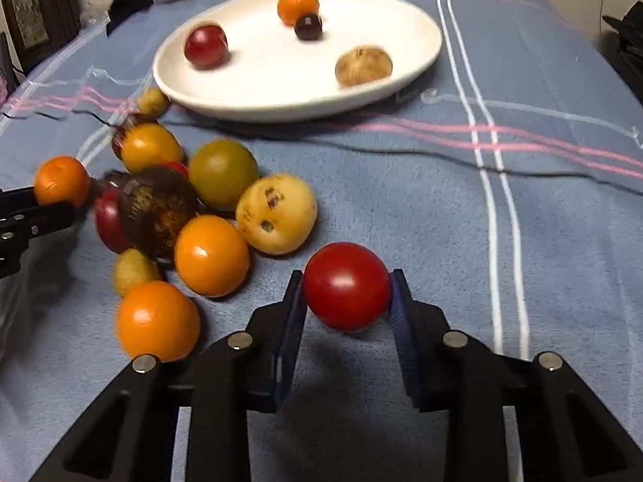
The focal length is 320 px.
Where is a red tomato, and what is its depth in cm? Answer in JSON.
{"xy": [347, 286], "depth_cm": 10.3}
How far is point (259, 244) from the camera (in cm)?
14.4
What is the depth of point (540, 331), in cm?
12.3
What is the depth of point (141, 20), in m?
0.405
